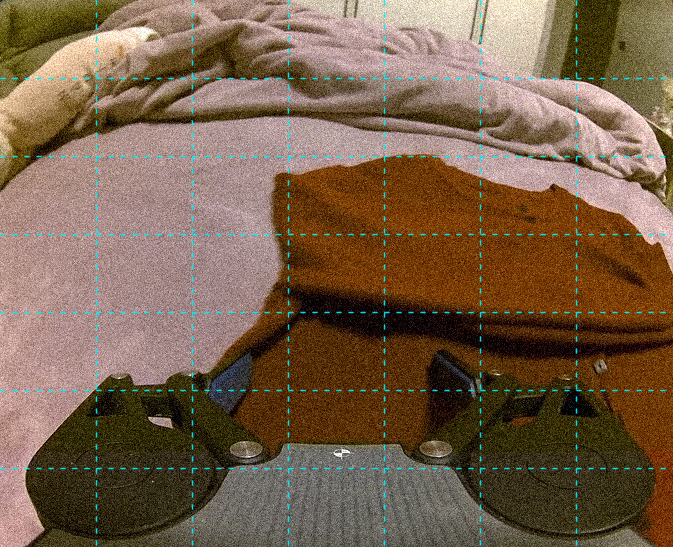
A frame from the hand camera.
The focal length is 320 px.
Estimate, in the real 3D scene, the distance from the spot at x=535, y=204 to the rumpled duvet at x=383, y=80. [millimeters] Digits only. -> 311
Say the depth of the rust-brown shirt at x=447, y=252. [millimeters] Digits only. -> 229
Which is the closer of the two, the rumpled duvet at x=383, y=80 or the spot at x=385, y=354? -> spot at x=385, y=354
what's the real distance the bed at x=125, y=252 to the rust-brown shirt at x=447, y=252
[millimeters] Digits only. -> 260
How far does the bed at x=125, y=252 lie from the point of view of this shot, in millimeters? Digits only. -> 228
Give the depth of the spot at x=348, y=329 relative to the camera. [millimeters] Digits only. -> 176
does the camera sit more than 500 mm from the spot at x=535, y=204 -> no
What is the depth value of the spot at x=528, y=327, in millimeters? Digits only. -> 161
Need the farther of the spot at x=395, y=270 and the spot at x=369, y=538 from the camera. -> spot at x=395, y=270
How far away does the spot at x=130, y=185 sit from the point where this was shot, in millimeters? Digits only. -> 307
